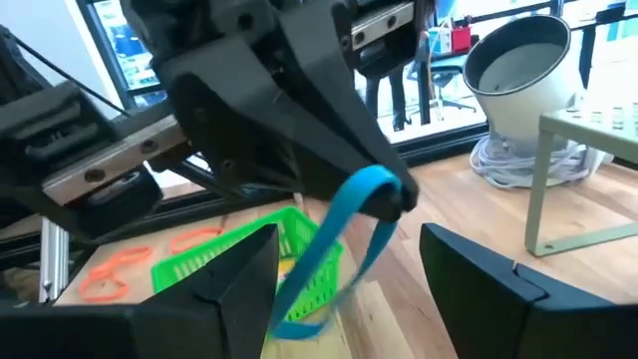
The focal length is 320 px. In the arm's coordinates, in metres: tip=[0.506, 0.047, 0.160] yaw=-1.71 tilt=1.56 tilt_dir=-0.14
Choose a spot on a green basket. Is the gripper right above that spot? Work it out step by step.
Green basket: at (297, 228)
Where the gripper would land: (356, 233)
Error right in the picture ≈ -0.066 m
Error up in the picture ≈ 0.215 m
Picture right, in the arm's axes = (cos(yaw), sin(yaw)) = (cos(-1.71), sin(-1.71)) = (-0.139, -0.990)
Picture up, in the arm's axes = (-sin(yaw), cos(yaw)) = (0.990, -0.139)
Move = error right × picture right + error up × picture up = -0.066 × (-0.139, -0.990) + 0.215 × (0.990, -0.139) = (0.222, 0.035) m
New position = tip + move = (0.506, 0.047) + (0.222, 0.035) = (0.728, 0.082) m
Distance to move = √(0.222² + 0.035²) = 0.225 m
Lined up (within 0.02 m)? 0.225 ≥ 0.02, so no
